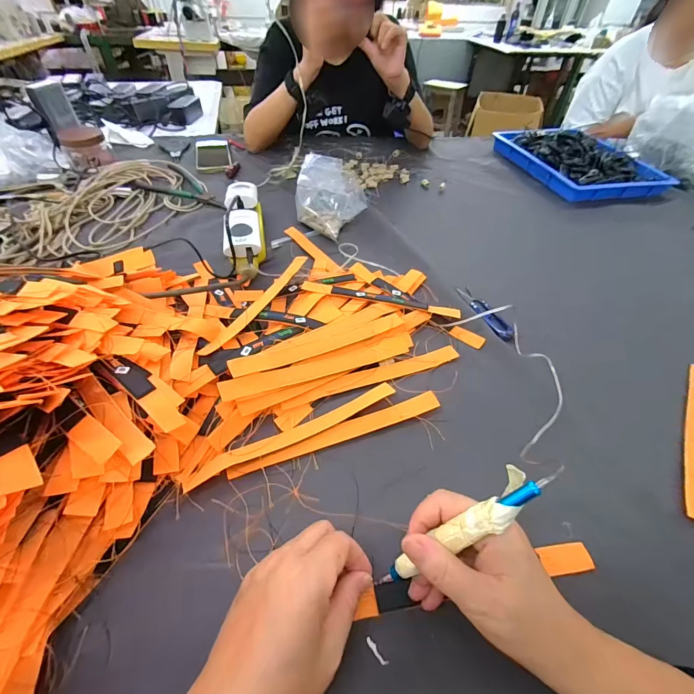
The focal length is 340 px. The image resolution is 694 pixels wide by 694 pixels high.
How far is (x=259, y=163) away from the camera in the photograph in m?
0.80

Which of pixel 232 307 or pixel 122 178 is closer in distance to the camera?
pixel 232 307

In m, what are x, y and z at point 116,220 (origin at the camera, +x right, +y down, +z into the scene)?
(-0.421, -0.231, 0.614)

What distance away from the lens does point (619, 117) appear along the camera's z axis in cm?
103.9

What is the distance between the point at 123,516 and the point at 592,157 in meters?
1.07

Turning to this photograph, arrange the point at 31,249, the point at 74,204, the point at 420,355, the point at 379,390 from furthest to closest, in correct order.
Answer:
the point at 74,204 > the point at 31,249 > the point at 420,355 > the point at 379,390

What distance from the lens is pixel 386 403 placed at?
1.201ft

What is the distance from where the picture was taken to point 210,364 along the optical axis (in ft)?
1.19

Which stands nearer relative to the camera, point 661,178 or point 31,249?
point 31,249

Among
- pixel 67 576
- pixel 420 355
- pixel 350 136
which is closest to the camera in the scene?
pixel 67 576

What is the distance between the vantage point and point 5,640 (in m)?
0.20

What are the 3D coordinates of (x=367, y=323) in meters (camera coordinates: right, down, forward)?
(0.027, -0.030, 0.434)

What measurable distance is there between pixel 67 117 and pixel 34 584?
952 mm

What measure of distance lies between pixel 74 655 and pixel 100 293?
0.33 meters

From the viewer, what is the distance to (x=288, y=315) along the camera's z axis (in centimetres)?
43.1

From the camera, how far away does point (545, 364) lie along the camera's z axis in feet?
1.33

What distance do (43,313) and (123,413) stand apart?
146mm

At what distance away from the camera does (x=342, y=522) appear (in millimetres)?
291

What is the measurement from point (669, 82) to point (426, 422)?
1.32 m

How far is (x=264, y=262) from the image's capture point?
0.56m

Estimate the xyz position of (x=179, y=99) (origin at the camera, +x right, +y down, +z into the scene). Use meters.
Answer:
(-0.509, -0.751, 1.023)

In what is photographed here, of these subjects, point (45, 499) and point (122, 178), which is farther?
point (122, 178)
